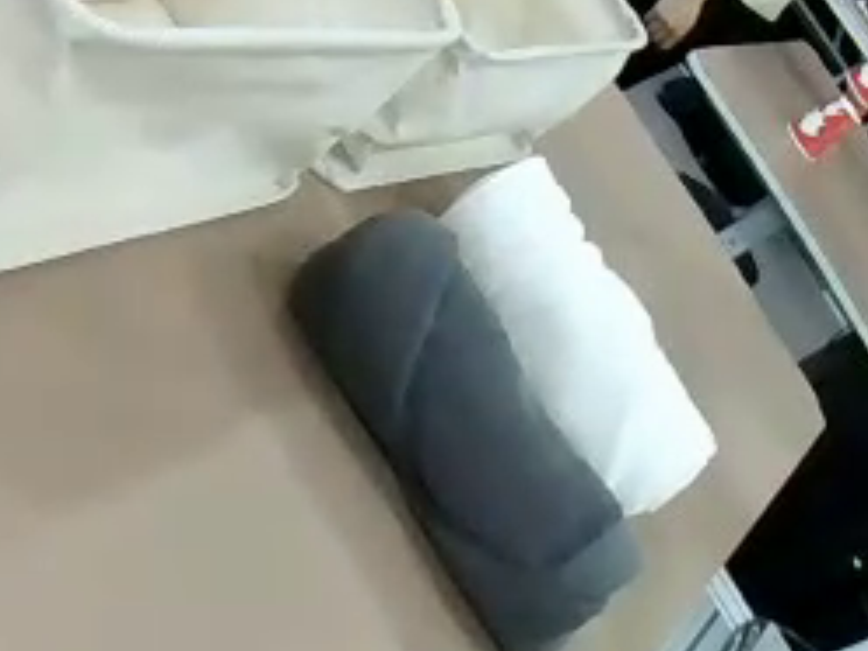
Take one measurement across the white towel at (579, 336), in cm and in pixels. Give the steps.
Actual span ~ 20.5 cm
Edge pixels: (477, 182), (681, 488)
Span in pixels = sqrt((681 - 477)**2 + (488 - 182)**2) = 368 px
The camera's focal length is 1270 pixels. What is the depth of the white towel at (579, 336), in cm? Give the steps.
Distance = focal length * actual span / span in pixels = 1270 * 20.5 / 368 = 70.7 cm
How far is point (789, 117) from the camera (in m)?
2.125
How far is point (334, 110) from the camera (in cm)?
57.3
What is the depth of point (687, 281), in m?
1.019
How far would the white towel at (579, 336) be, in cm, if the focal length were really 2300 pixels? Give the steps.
Distance = focal length * actual span / span in pixels = 2300 * 20.5 / 368 = 128.1 cm
